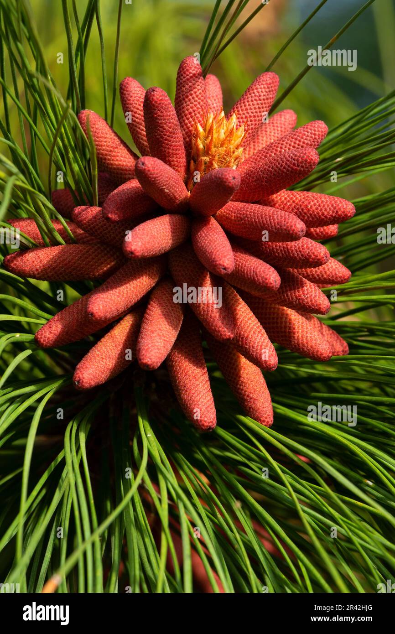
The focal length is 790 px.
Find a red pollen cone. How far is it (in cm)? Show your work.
Location: (191, 376)
Endpoints: (185, 314), (201, 431)
Size in the image = sqrt((201 - 185)^2 + (431 - 314)^2) = 118 px
True size ≈ 2.6 cm
Depth = focal length * true size / size in the image = 790 * 2.6 / 118 = 17.4 cm
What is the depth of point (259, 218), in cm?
16.5
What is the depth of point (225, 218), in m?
0.172
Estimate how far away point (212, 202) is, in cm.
16.4
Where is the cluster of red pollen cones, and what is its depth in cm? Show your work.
Location: (197, 245)
Endpoints: (189, 419), (217, 80)
Size in the image = sqrt((217 - 189)^2 + (419 - 80)^2) = 340 px
True size ≈ 7.4 cm
Depth = focal length * true size / size in the image = 790 * 7.4 / 340 = 17.2 cm
